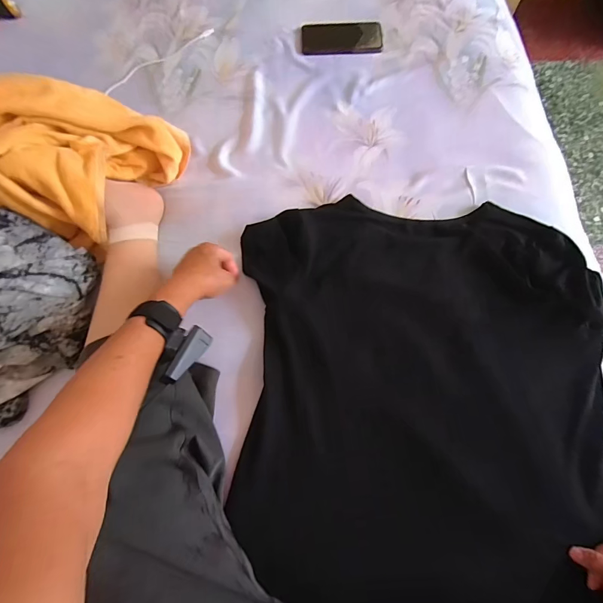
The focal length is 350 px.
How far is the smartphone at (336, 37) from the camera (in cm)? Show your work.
Edges: (298, 40), (382, 37)
Real span across the view ≈ 16.3 cm
Apparent span = √((382 − 298)² + (40 − 37)²) = 84 px
Distance from the camera = focal length × real span ÷ apparent span = 350 × 16.3 ÷ 84 = 67.9 cm
